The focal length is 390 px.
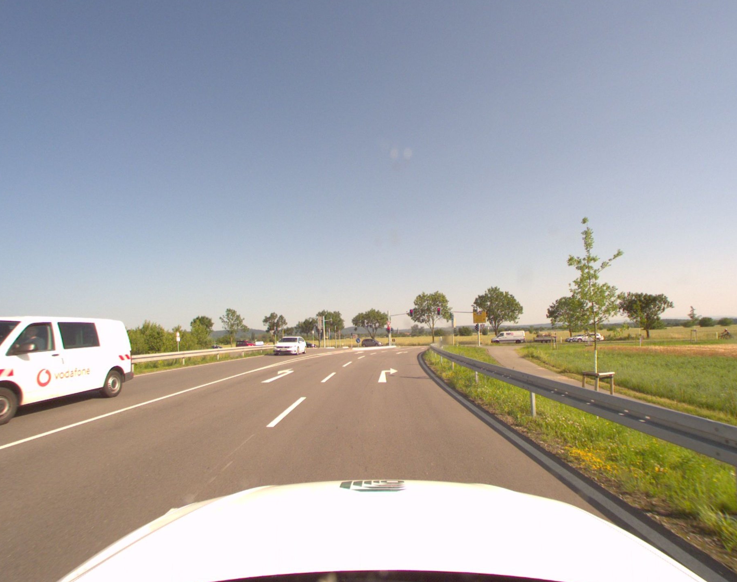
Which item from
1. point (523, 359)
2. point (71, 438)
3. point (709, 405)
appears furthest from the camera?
point (523, 359)

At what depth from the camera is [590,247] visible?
37.9 ft

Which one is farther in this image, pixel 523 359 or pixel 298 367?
pixel 523 359

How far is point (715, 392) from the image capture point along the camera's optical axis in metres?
17.0

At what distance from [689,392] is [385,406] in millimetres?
17498

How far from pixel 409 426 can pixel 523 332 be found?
227ft

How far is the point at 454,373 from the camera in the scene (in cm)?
1356

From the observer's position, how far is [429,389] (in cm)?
1032

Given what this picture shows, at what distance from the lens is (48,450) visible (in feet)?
16.8

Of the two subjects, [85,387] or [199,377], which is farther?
[199,377]

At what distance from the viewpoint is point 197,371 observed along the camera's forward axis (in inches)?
651

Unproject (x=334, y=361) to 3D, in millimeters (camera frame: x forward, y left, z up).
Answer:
(21275, 1882, -3865)

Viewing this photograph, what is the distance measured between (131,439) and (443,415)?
5.00 meters

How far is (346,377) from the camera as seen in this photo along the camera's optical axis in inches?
530

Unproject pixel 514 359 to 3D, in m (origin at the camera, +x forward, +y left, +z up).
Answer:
(39.82, -14.92, -6.95)

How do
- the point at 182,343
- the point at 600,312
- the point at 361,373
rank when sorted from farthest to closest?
1. the point at 182,343
2. the point at 361,373
3. the point at 600,312

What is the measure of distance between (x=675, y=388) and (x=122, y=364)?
2290 cm

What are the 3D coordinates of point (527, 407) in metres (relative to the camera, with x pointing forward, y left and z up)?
(7.27, -3.00, -2.17)

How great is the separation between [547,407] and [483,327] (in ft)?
183

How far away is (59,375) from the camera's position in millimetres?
7908

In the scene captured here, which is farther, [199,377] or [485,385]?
[199,377]

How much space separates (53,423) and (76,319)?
10.2 ft

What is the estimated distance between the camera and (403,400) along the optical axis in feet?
28.0
